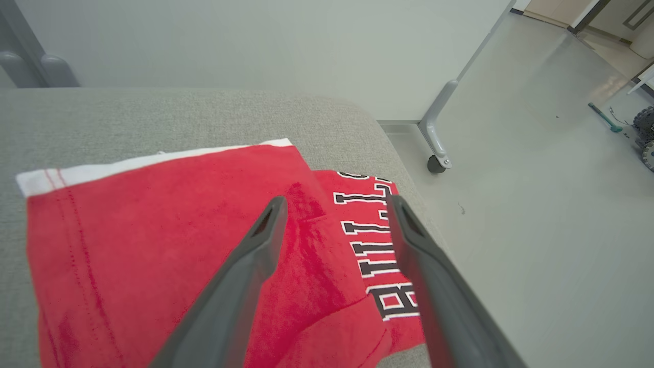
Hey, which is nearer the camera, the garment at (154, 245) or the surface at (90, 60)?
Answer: The garment at (154, 245).
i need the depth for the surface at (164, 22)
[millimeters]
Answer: 452mm.
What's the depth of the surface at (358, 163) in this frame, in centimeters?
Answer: 27.8cm.
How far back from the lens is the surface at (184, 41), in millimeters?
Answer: 488mm.
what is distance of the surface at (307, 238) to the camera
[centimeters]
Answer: 18.3cm.
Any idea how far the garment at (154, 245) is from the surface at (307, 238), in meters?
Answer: 0.100m.
